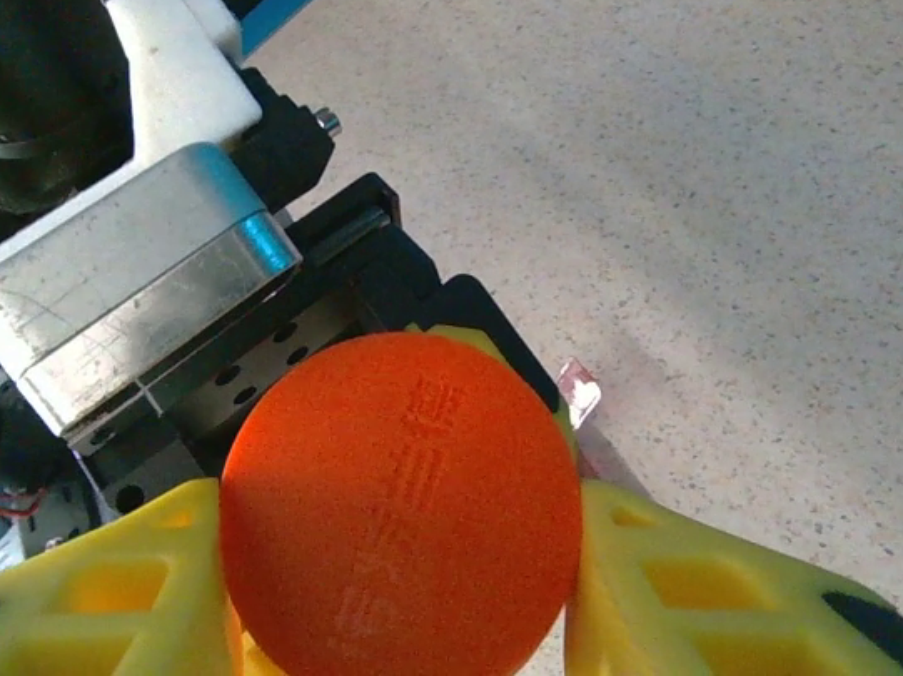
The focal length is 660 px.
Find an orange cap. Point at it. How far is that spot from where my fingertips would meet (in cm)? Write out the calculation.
Where the fingertips would meet: at (404, 524), depth ≈ 9.3 cm
Orange cap: at (401, 501), depth ≈ 8.4 cm
Forward = object depth − fingertip depth = 8.4 − 9.3 = -0.9 cm
Right of the fingertips ≈ -0.1 cm
Down from the fingertips ≈ -0.7 cm
Total distance = √(forward² + right² + down²) = √((-0.9)² + (-0.1)² + (-0.7)²) = 1.1 cm
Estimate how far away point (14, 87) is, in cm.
14.8
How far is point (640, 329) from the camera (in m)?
0.396
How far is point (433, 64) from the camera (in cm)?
55.8
